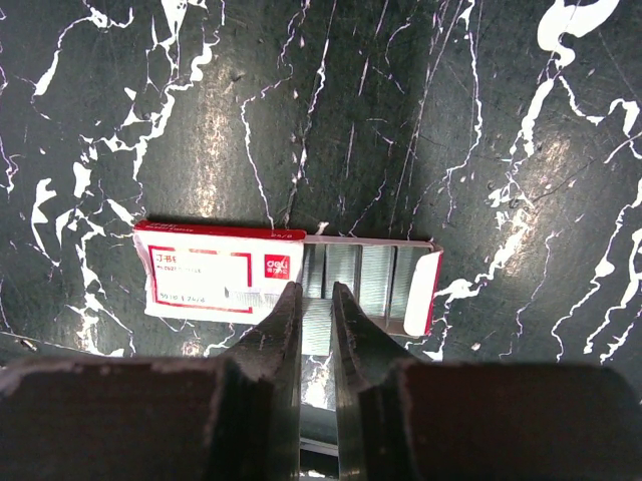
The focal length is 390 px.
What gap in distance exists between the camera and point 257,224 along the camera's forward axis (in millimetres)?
161

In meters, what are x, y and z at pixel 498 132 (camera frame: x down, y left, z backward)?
(-0.040, -0.062, -0.140)

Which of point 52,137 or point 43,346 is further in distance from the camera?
point 43,346

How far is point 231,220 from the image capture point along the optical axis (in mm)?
161

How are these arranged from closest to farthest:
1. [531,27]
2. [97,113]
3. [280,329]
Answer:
[280,329]
[531,27]
[97,113]

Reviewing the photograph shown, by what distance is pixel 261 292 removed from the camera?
15.7 cm

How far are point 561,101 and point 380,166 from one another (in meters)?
0.066

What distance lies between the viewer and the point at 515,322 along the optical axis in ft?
0.549

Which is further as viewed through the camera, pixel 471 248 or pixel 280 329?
pixel 471 248

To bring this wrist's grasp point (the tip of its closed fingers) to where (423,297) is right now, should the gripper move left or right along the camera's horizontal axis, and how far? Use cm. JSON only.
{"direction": "right", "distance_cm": 4.1}

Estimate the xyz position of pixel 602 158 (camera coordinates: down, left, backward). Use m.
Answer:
(-0.031, -0.101, -0.141)

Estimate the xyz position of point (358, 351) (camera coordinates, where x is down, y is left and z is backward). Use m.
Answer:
(0.023, -0.007, -0.085)

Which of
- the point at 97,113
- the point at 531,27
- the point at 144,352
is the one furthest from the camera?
the point at 144,352

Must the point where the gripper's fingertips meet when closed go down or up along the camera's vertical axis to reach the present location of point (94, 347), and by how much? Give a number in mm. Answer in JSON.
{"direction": "down", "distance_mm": 31}

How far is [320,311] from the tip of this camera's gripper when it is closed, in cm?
1.3

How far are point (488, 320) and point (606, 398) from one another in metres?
0.145

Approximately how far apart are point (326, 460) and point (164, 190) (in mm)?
162

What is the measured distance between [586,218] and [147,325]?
0.192 metres

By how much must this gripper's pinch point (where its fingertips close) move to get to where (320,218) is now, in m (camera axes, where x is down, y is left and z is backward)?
(-0.030, 0.000, -0.008)

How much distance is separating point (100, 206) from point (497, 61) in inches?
6.37

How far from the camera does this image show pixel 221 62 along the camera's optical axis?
0.139 meters

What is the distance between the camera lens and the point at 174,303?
0.537 ft

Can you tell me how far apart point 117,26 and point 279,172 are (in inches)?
2.98

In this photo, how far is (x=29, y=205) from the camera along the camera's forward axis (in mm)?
165

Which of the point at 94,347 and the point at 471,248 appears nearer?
the point at 471,248

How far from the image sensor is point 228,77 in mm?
141

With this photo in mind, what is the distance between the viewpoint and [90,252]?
171 mm
